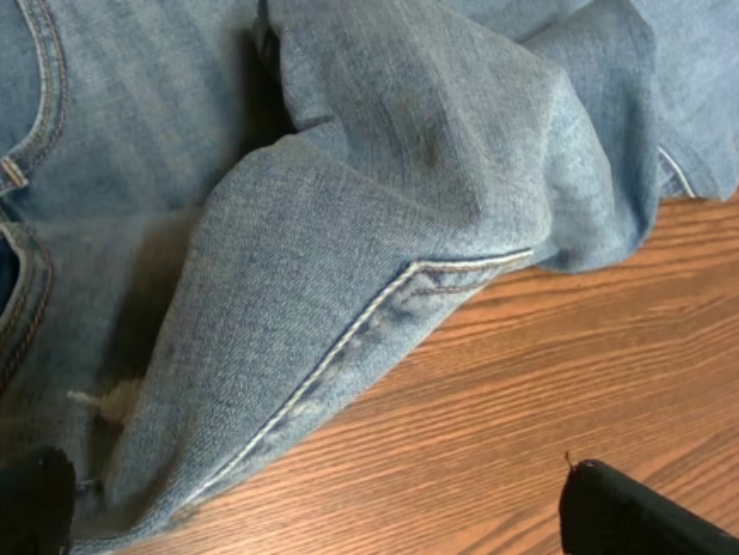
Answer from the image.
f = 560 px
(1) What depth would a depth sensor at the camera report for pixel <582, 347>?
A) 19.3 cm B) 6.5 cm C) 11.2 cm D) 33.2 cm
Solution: D
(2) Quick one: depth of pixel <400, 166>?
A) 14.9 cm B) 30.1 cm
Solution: A
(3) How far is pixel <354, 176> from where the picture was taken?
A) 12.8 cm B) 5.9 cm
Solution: A
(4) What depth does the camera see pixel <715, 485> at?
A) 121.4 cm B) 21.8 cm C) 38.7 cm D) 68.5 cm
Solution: C
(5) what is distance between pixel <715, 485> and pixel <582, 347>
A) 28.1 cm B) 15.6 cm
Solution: B
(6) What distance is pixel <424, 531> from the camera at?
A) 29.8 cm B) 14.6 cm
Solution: A
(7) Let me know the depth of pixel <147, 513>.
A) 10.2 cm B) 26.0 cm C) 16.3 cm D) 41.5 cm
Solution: A
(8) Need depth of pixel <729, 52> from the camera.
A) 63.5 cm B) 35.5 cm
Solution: B
